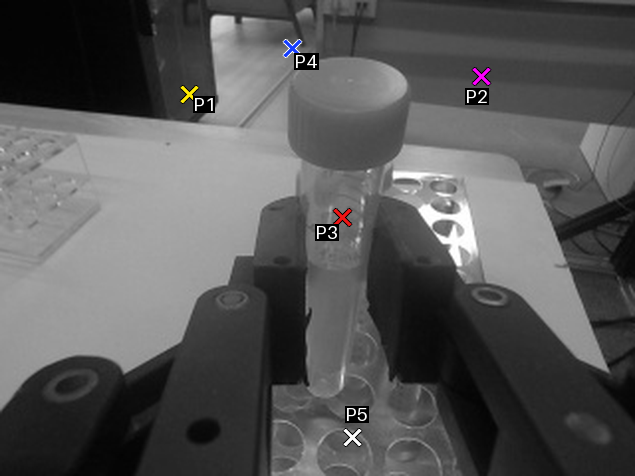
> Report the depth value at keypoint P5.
15.7 centimeters
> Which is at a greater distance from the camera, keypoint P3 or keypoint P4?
keypoint P4
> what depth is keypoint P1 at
187.8 centimeters
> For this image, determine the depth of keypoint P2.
141.2 centimeters
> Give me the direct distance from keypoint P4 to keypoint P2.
221.4 centimeters
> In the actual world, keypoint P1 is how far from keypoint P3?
198.0 centimeters
